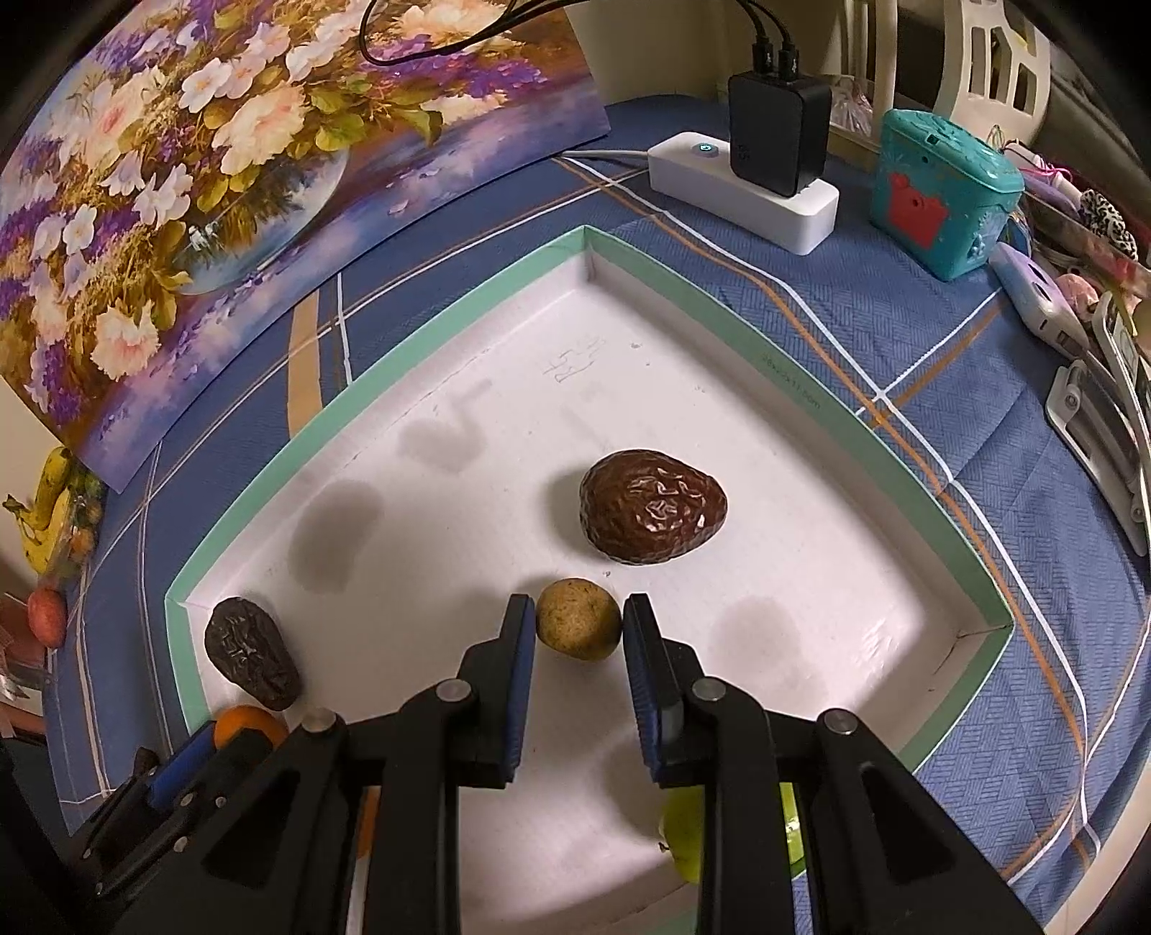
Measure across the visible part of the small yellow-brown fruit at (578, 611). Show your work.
Real span ≈ 2.4 cm
Edges: (578, 577), (578, 659)
Apparent span = 659 - 577 = 82 px
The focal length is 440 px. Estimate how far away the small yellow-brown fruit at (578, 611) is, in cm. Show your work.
Depth = focal length · real span / apparent span = 440 · 2.4 / 82 = 12.9 cm
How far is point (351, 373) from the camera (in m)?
0.21
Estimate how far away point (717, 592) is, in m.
0.14
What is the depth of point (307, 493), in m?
0.19
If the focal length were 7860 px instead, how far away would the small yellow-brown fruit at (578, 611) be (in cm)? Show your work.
Depth = focal length · real span / apparent span = 7860 · 2.4 / 82 = 230.0 cm
